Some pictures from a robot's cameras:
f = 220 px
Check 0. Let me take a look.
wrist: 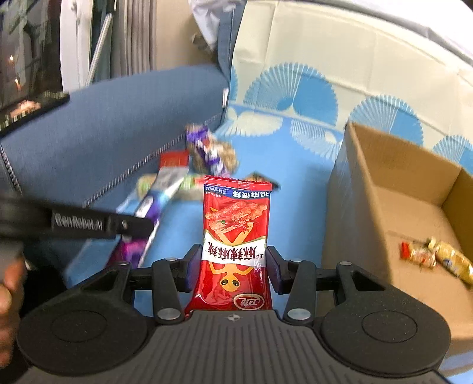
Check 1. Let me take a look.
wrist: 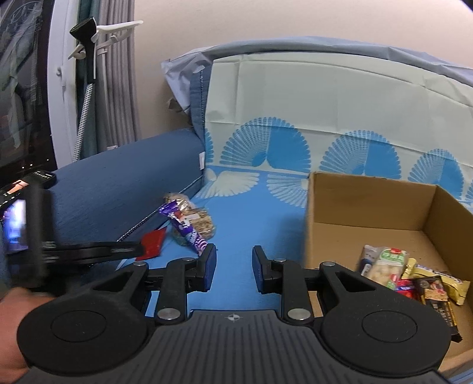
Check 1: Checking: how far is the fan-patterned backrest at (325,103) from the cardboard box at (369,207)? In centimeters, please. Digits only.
36.0
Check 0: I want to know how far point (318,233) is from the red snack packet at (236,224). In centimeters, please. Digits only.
17.9
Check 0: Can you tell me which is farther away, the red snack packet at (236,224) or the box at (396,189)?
box
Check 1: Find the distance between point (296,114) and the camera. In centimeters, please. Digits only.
59.7
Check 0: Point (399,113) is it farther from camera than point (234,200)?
yep
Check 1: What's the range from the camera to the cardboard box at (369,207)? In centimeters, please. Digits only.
35.6
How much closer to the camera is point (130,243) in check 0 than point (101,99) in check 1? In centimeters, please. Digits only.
50.0
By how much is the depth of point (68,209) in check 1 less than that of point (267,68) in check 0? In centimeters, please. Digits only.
29.4
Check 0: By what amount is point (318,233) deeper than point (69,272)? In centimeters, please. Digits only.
9.1
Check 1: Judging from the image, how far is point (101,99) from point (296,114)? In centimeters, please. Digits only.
70.8
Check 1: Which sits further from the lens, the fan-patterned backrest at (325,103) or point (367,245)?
fan-patterned backrest at (325,103)
